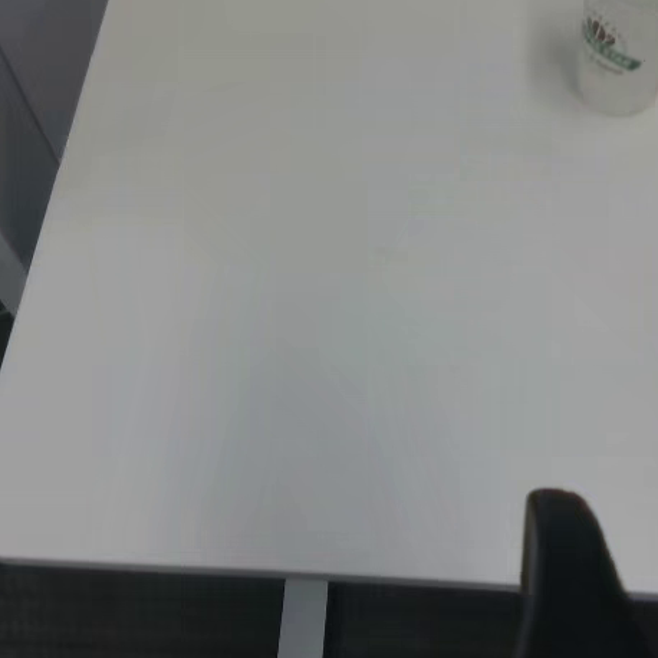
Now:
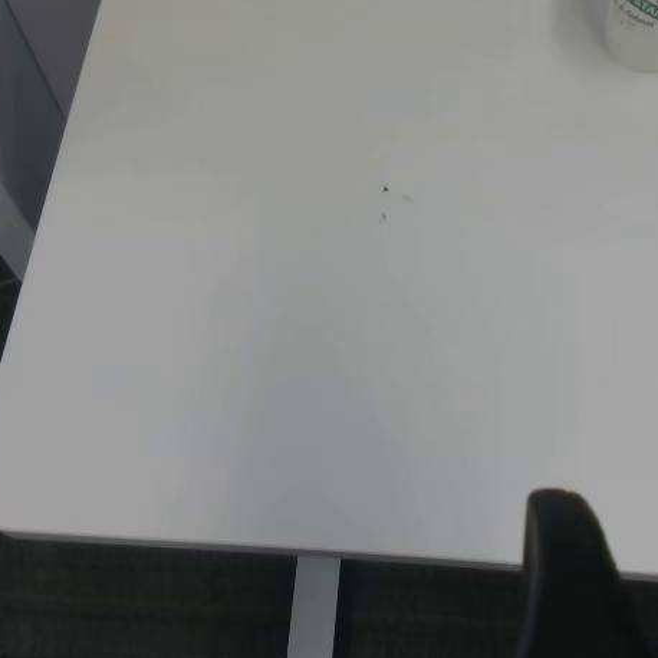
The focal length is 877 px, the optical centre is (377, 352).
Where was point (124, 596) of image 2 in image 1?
[110, 627]
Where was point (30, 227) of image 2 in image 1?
[23, 266]
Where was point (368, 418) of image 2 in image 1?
[352, 449]
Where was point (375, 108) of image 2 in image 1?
[359, 149]
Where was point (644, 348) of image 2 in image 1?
[617, 380]
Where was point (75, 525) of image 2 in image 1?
[67, 554]
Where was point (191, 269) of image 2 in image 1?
[181, 304]
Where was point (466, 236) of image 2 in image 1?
[446, 272]
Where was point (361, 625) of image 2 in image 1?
[347, 654]
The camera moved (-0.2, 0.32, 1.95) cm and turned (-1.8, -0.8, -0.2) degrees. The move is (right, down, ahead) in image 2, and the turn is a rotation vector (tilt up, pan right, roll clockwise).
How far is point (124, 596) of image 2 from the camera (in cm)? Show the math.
Same point in image 1: (110, 627)
Lens distortion: small
Without the rotation = (110, 627) rotated by (1.8, 0.8, 0.2) degrees = (125, 595)
Disparity in x = 125 - 124 = 1 px, too small to triangulate
Depth by eye ≈ 135.3 cm
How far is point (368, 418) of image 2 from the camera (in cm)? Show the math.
Same point in image 1: (352, 449)
Lens distortion: small
Without the rotation = (352, 449) rotated by (1.8, 0.8, 0.2) degrees = (364, 421)
Disparity in x = 364 - 368 = -4 px, too small to triangulate
Depth by eye ≈ 50.6 cm
